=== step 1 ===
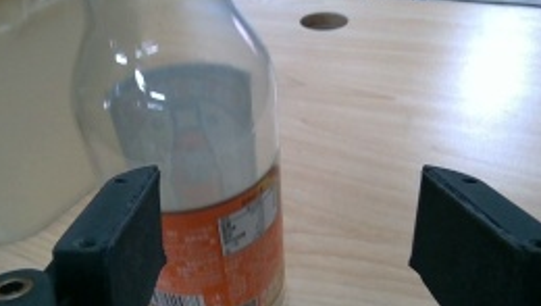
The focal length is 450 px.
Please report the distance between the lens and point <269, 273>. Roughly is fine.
The range from the camera to point <269, 273> is 0.16 m.

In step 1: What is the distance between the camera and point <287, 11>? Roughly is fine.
The photo places point <287, 11> at a depth of 0.51 m.

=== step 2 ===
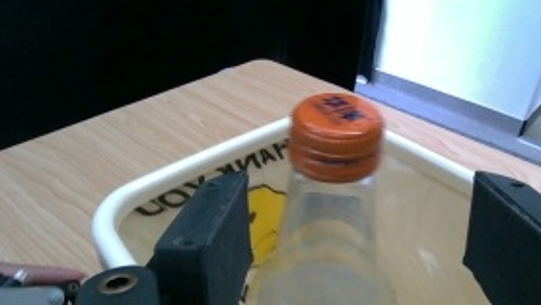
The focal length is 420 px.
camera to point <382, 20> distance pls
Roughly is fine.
The estimated depth of point <382, 20> from the camera is 1.94 m.

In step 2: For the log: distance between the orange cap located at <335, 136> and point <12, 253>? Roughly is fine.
The vector from the orange cap located at <335, 136> to point <12, 253> has a length of 0.36 m.

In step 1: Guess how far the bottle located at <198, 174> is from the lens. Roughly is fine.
Judging by eye, the bottle located at <198, 174> is 0.12 m from the camera.

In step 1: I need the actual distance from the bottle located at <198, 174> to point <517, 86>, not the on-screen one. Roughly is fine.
The straight-line distance between the bottle located at <198, 174> and point <517, 86> is 0.32 m.

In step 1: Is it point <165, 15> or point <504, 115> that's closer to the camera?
When point <165, 15> and point <504, 115> are compared by distance to the camera, the closer is point <165, 15>.

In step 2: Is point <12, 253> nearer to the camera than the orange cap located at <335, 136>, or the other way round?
Between the orange cap located at <335, 136> and point <12, 253>, the one that comes first in depth is the orange cap located at <335, 136>.

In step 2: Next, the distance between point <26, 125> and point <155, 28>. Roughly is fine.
In the real scene, point <26, 125> and point <155, 28> are separated by 0.47 m, point to point.

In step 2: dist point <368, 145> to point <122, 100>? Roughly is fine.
Point <368, 145> and point <122, 100> sit about 1.44 m from each other.

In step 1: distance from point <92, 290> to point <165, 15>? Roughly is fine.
distance from point <92, 290> to point <165, 15> is roughly 0.07 m

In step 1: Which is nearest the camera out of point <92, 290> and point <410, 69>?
Between point <410, 69> and point <92, 290>, the nearer to the camera turns out to be point <92, 290>.

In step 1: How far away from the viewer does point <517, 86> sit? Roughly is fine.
Point <517, 86> sits 0.36 m from the camera.

